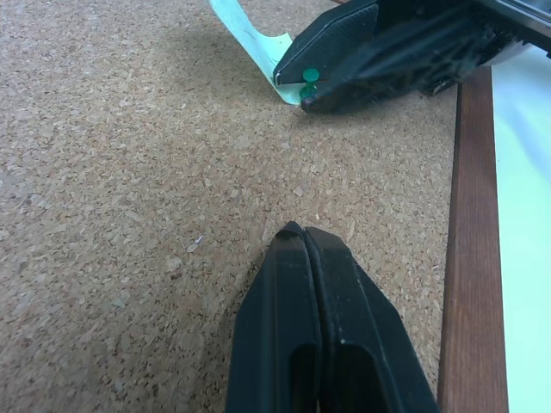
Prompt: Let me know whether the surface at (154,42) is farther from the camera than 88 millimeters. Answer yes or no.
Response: yes

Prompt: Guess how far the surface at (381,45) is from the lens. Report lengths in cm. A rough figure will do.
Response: Maybe 12 centimeters.

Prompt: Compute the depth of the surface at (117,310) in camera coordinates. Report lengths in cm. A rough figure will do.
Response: I'd estimate 8 centimeters.

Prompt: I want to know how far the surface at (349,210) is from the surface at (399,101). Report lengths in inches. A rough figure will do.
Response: The distance is about 3 inches.

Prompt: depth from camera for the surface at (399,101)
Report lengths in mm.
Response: Around 159 millimeters.

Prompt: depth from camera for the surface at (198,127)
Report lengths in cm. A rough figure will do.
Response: The camera is 12 centimeters from the surface at (198,127).

